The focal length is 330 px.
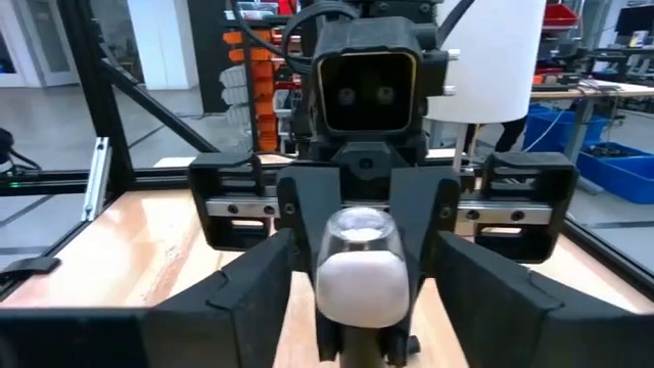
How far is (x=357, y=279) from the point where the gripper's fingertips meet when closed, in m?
0.026

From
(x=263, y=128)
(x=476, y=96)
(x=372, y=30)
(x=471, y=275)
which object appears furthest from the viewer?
(x=263, y=128)

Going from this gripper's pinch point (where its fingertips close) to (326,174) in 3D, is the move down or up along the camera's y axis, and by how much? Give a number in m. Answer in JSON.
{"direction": "up", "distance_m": 0.023}

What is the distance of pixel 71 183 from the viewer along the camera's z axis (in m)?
0.614

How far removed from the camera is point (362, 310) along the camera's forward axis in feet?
0.282

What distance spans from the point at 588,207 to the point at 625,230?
1.065 ft

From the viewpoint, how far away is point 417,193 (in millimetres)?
135

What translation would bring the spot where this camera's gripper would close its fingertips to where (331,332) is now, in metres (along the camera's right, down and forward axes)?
(-0.010, 0.025, -0.011)

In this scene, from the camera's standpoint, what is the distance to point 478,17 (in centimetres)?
36.9

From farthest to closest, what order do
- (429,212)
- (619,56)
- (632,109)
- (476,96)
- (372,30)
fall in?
(632,109) → (619,56) → (476,96) → (372,30) → (429,212)

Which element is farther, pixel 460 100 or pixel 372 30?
pixel 460 100

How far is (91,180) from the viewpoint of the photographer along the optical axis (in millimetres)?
552

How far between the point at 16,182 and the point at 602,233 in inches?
107.56

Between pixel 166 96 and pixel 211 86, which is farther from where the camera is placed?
pixel 166 96

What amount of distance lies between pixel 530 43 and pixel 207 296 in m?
0.456

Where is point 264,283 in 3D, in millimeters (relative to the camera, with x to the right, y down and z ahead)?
(-14, 22, 73)

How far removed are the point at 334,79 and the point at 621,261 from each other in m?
0.455

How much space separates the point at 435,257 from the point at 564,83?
2.996 m

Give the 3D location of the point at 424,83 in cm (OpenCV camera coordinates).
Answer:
(4.6, -4.9, 15.9)

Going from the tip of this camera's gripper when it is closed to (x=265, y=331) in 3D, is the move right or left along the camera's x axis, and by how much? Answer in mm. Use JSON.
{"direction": "left", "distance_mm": 25}

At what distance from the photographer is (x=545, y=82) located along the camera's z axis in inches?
96.38

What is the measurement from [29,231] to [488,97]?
8.687ft

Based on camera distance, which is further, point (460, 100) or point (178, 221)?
point (178, 221)

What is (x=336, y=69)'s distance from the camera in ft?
0.496

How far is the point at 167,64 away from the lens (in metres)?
4.653

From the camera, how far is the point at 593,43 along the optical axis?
4591 millimetres

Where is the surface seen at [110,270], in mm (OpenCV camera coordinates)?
(-274, 107, 411)
